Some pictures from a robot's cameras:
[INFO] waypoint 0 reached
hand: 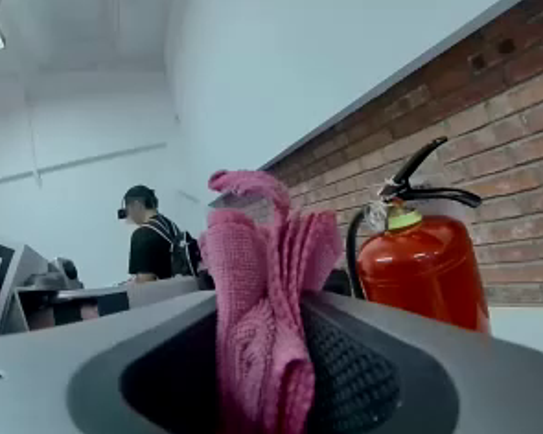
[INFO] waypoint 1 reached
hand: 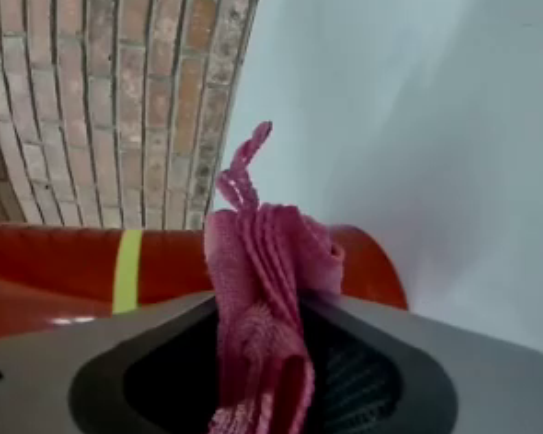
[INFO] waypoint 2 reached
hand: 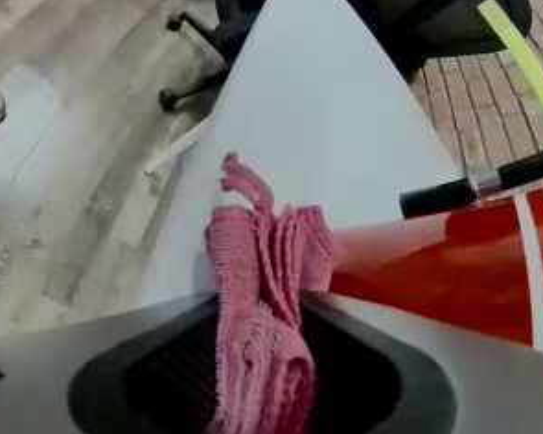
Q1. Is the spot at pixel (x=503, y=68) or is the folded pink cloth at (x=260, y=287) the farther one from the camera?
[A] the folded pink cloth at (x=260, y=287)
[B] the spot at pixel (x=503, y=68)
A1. [B]

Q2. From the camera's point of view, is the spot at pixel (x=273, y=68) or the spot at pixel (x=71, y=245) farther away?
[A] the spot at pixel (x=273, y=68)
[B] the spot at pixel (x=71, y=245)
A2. [B]

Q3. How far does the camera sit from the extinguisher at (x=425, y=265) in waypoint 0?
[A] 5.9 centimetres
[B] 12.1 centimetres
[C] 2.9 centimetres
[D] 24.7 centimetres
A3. [D]

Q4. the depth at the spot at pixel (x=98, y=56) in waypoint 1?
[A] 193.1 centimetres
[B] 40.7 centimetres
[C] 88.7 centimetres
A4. [B]

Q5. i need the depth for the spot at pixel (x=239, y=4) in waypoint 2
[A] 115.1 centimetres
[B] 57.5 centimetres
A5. [B]

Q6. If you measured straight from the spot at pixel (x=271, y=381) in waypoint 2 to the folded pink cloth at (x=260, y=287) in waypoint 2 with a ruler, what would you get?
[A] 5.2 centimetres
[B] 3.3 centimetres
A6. [B]

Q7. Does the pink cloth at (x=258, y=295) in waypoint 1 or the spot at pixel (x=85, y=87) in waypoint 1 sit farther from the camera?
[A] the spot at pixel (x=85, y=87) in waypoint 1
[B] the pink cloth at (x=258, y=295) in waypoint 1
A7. [A]

